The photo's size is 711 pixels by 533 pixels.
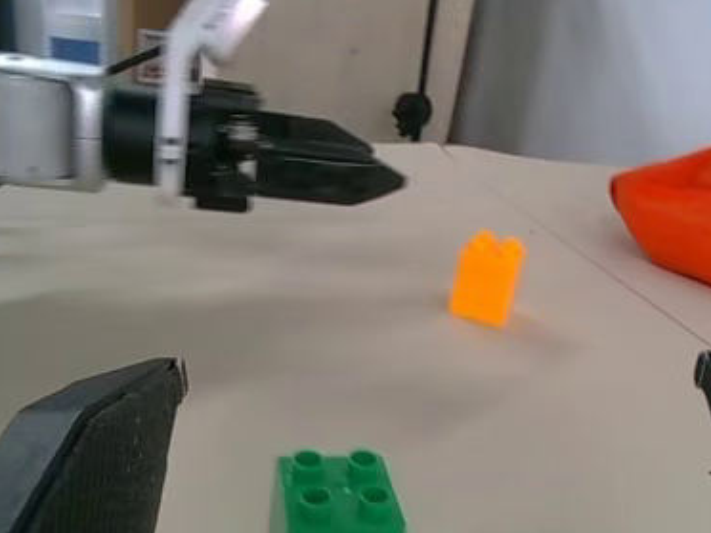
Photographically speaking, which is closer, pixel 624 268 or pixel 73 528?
pixel 73 528

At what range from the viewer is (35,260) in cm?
40.6

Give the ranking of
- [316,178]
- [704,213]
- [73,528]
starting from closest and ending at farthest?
[73,528] → [316,178] → [704,213]

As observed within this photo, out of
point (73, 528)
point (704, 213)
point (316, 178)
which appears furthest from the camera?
point (704, 213)

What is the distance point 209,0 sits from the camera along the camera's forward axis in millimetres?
319

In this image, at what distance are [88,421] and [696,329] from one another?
43.2 cm

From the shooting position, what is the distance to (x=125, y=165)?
347 mm

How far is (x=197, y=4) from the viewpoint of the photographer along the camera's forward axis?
320 mm

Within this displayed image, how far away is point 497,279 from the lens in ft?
1.302

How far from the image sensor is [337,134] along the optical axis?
1.170 ft

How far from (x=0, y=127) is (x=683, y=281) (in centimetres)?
43.1

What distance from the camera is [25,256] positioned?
407 millimetres

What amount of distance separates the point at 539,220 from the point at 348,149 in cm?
30.6

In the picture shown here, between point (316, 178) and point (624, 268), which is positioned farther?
point (624, 268)

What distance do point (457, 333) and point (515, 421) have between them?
8.3cm

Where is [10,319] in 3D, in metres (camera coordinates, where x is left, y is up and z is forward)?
(0.153, -0.024, 0.344)

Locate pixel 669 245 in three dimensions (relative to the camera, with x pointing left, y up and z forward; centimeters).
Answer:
(-22.6, 1.5, 52.8)

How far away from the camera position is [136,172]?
0.350 meters

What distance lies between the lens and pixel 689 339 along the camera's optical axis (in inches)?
16.74

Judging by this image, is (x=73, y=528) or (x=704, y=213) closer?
(x=73, y=528)

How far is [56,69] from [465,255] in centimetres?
21.3

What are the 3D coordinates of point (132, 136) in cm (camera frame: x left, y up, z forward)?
(9.7, 5.6, 34.1)
